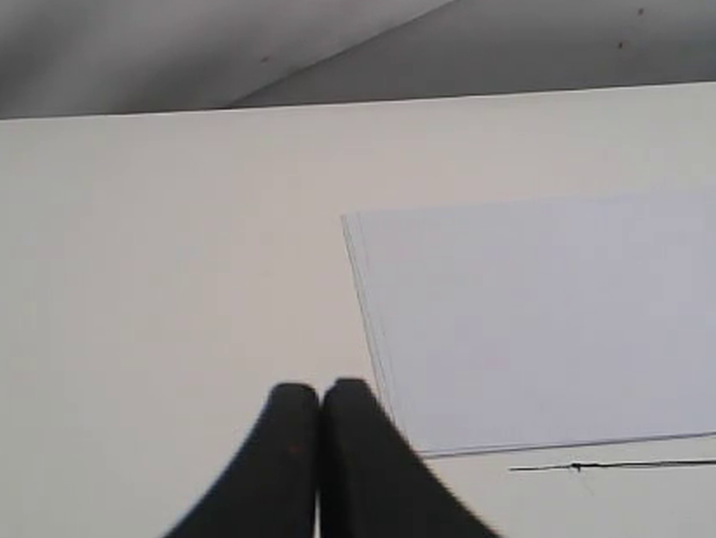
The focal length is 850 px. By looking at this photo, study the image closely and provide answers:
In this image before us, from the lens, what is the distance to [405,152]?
0.612 m

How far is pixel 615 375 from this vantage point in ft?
1.368

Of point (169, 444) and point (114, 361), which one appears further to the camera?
point (114, 361)

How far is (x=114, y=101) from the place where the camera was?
79.2 cm

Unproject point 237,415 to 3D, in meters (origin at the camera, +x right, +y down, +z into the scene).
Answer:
(-0.055, 0.067, 0.393)

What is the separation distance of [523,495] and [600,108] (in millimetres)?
398

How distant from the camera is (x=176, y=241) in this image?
51.4 cm

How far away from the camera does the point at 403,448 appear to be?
0.313 ft

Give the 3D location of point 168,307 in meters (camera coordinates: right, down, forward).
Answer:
(-0.103, 0.021, 0.461)

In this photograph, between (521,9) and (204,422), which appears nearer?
(204,422)

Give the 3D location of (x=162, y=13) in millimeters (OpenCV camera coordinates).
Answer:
(-171, -225, 741)

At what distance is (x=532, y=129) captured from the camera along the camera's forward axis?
0.642m

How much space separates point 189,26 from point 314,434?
0.709 meters

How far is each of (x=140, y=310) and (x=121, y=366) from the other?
4.5cm

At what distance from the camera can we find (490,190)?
56.5 cm

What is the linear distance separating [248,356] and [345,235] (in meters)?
0.122

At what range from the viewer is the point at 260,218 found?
1.764ft

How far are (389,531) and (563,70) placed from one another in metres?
0.820

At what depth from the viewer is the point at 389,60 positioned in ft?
2.654

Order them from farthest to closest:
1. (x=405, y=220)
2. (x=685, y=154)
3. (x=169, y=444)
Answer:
(x=685, y=154), (x=405, y=220), (x=169, y=444)

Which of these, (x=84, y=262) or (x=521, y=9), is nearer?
(x=84, y=262)

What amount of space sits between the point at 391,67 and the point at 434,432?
0.505 m

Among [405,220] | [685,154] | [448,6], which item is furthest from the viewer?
[448,6]
